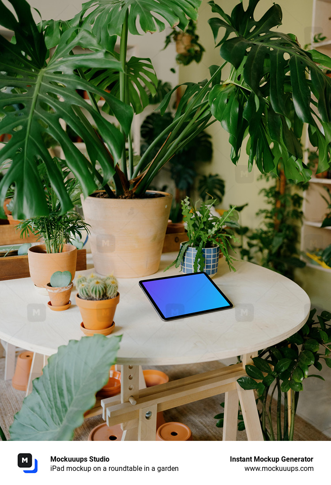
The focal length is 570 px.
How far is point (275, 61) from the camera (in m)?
1.312
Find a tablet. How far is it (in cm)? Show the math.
Location: (185, 295)
Endpoints: (143, 290), (227, 298)
Apparent size = √((227 − 143)² + (298 − 290)²) = 84 px
Actual size ≈ 19.9 cm
Depth = focal length × actual size / apparent size = 570 × 19.9 / 84 = 135.0 cm
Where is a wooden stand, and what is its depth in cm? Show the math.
Location: (179, 394)
Endpoints: (102, 405), (253, 397)
Apparent size = √((253 − 102)² + (405 − 397)²) = 151 px
Actual size ≈ 36.9 cm
Depth = focal length × actual size / apparent size = 570 × 36.9 / 151 = 139.3 cm
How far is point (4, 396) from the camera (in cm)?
217.9
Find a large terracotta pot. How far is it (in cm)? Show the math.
Location: (126, 233)
Endpoints: (99, 273), (159, 192)
Apparent size = √((159 − 99)² + (273 − 192)²) = 101 px
Actual size ≈ 26.4 cm
Depth = focal length × actual size / apparent size = 570 × 26.4 / 101 = 149.0 cm
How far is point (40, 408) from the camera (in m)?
1.098
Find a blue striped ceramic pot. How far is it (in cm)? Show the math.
Location: (208, 258)
Endpoints: (181, 262), (218, 258)
Apparent size = √((218 − 181)² + (262 − 258)²) = 37 px
Actual size ≈ 9.8 cm
Depth = focal length × actual size / apparent size = 570 × 9.8 / 37 = 151.0 cm
